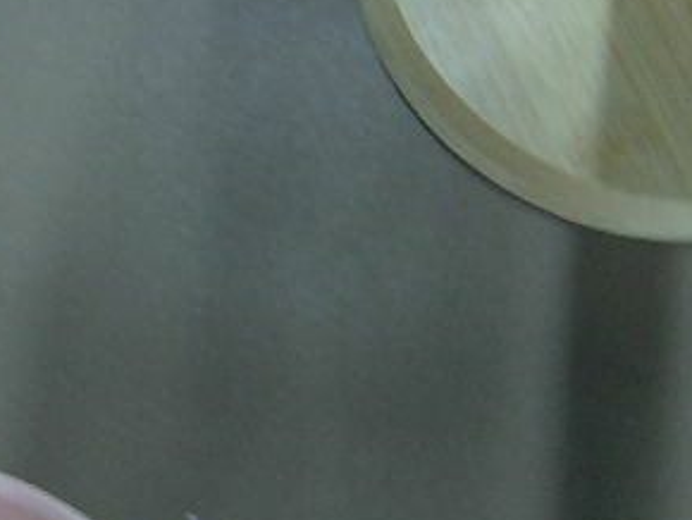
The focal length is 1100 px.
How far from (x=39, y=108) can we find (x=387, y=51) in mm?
85

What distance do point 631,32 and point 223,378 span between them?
0.413 feet

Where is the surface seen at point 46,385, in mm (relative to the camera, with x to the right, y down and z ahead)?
(-68, 28, 243)

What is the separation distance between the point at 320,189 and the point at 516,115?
0.048m

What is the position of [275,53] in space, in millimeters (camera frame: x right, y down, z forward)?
(-17, -50, 273)

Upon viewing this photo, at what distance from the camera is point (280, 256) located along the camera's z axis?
0.259 meters

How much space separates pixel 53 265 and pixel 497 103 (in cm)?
11.0

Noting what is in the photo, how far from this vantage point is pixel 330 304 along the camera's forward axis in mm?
257

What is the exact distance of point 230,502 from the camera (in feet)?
0.794

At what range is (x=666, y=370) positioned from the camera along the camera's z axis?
0.264 meters

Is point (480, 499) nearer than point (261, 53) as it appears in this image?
Yes

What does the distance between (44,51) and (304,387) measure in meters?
0.103

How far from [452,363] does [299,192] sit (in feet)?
0.176

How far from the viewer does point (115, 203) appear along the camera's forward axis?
257 millimetres

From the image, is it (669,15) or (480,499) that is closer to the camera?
(480,499)

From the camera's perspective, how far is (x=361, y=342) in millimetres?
256

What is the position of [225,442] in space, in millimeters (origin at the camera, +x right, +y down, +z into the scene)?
(-27, 41, 246)

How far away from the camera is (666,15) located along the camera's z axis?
0.906ft

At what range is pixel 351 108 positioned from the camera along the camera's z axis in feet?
0.890

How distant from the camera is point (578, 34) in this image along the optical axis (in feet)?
0.892
